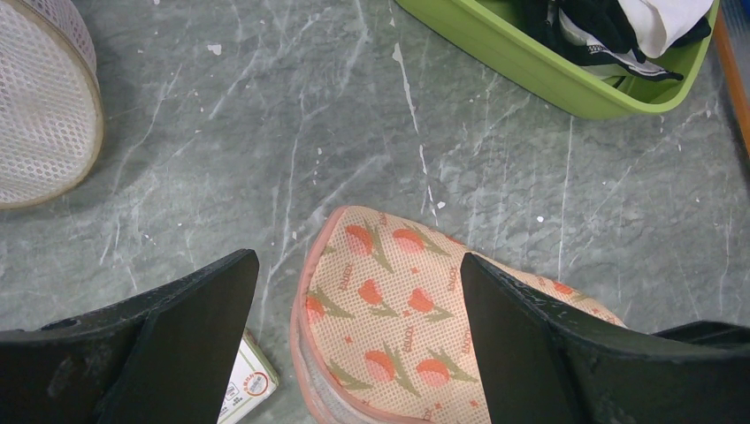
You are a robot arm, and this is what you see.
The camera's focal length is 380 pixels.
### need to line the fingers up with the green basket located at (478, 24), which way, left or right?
Right

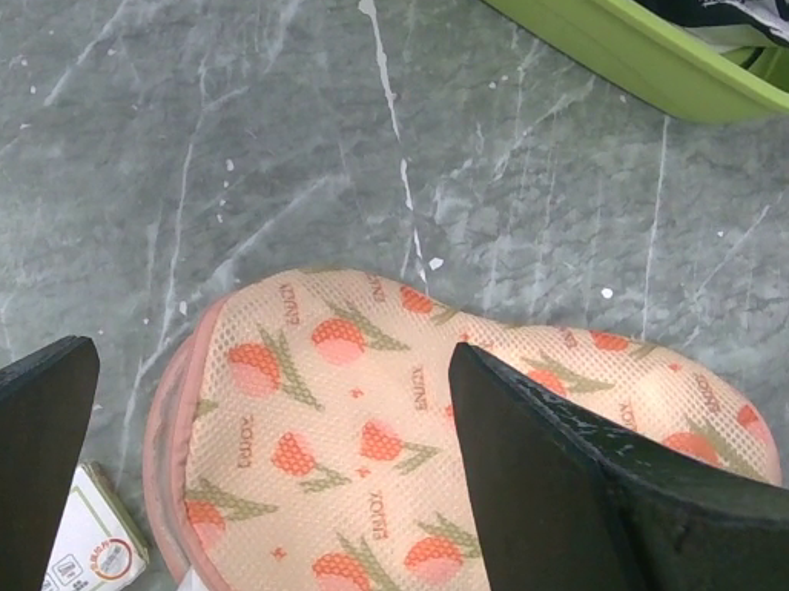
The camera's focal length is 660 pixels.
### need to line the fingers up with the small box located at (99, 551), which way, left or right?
Left

